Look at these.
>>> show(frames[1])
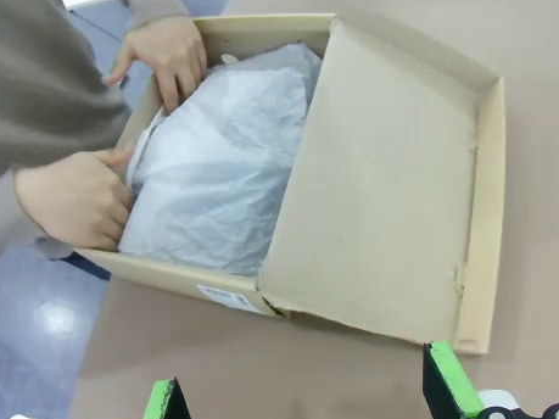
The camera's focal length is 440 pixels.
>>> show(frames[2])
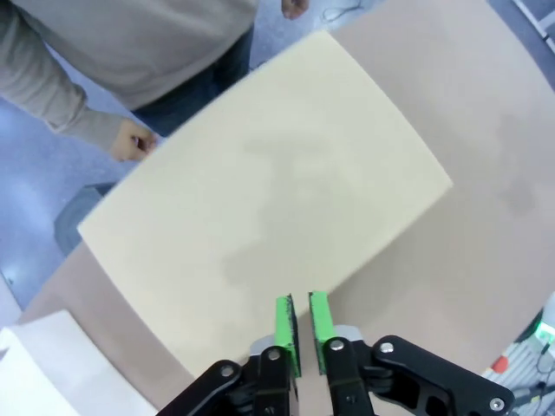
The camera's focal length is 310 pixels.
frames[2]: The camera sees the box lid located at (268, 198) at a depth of 0.288 m.
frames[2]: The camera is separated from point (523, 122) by 0.405 m.
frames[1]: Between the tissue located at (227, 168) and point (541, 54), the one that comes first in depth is the tissue located at (227, 168).
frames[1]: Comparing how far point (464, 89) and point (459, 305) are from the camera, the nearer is point (459, 305).
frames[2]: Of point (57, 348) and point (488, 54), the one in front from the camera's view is point (57, 348).
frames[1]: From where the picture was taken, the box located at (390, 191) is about 0.430 m away.
